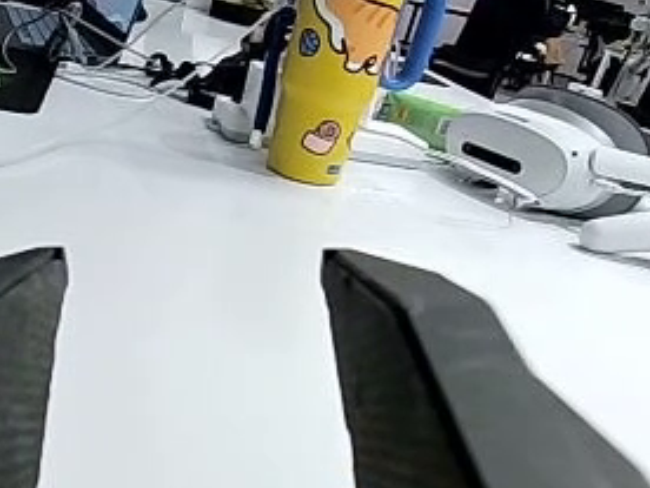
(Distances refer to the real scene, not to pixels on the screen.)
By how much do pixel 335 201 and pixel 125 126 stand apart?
217mm

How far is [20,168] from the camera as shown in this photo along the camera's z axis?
18.44 inches

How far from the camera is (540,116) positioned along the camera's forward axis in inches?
28.76

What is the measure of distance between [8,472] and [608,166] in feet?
2.252

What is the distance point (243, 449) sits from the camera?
268mm

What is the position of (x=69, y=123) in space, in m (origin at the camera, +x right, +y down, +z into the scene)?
(-0.226, -0.107, 0.604)

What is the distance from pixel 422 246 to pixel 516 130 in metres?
0.223

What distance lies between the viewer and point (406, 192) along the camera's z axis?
69.2 cm

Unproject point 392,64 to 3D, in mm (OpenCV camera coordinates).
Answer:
(59, -163, 669)

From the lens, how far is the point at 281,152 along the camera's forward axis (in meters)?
0.628

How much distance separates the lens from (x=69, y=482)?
0.223m

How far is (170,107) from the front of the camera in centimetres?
76.9

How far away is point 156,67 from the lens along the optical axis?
880 millimetres

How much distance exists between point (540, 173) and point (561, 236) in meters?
0.061

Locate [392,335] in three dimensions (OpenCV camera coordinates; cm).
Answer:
(0.6, 0.9, 7.5)

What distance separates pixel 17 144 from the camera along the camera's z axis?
20.34 inches

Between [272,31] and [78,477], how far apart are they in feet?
1.633
